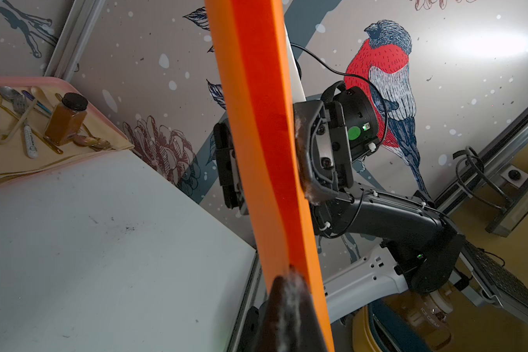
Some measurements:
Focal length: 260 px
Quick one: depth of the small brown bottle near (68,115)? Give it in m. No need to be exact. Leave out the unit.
0.55

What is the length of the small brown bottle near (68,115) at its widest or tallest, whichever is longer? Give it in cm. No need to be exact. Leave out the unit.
12

